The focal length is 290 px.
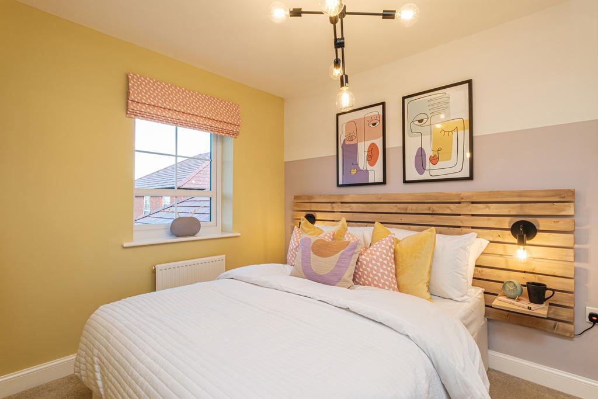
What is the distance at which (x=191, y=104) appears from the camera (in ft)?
8.87

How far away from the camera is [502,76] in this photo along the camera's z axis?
2123 millimetres

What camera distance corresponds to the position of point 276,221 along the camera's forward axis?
11.7 ft

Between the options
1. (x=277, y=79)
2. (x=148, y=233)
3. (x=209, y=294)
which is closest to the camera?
(x=209, y=294)

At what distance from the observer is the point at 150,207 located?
2.63 m

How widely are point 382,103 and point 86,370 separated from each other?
2836 millimetres

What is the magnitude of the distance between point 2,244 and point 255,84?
2502 mm

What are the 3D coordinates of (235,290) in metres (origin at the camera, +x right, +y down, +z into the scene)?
(-0.40, 0.57, 1.83)

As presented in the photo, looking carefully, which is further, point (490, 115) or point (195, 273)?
point (195, 273)

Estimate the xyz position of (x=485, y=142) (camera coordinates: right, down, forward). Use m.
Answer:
(1.40, -0.43, 2.19)

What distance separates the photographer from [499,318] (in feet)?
6.76

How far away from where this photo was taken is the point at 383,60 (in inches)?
105

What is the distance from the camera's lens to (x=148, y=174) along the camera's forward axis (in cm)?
261

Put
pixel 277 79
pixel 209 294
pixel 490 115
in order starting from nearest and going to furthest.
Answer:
pixel 209 294
pixel 490 115
pixel 277 79

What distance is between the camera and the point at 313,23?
209cm

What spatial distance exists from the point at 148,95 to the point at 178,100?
10.1 inches

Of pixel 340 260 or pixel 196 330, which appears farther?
pixel 340 260

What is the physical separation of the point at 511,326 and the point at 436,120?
164 centimetres

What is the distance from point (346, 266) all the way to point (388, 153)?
1.31 metres

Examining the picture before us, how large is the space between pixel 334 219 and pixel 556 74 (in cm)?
204

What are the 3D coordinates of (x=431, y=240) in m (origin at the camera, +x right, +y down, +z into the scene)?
(0.87, 0.27, 1.93)

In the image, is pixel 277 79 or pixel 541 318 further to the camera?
pixel 277 79

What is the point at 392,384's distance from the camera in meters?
0.99
